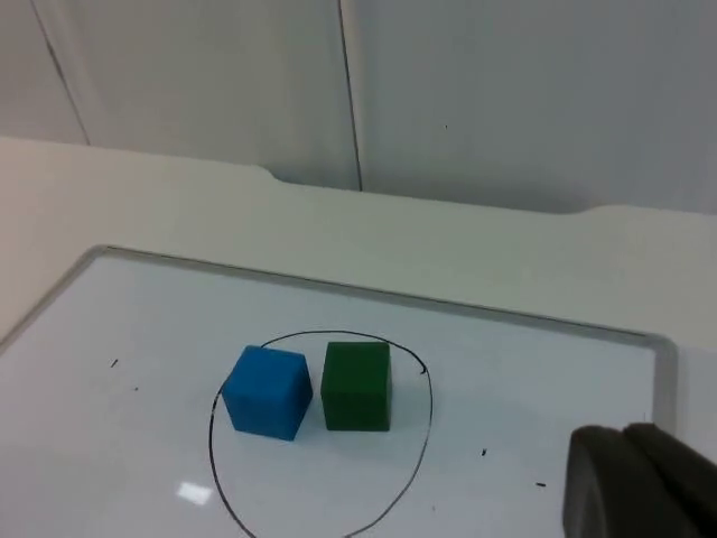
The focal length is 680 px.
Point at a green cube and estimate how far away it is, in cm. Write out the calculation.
Pixel: (356, 367)
Edge pixels: (356, 343), (356, 429)
Size in pixels = 429 − 343 = 86 px
True size ≈ 6.6 cm
Depth = focal length × true size / size in pixels = 680 × 6.6 / 86 = 52.2 cm
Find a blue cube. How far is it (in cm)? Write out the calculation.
Pixel: (267, 392)
Edge pixels: (259, 434), (275, 350)
Size in pixels = √((275 − 259)² + (434 − 350)²) = 86 px
True size ≈ 6.6 cm
Depth = focal length × true size / size in pixels = 680 × 6.6 / 86 = 52.2 cm
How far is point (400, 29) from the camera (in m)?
0.69
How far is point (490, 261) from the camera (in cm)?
68.1
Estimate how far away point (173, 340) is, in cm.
62.7
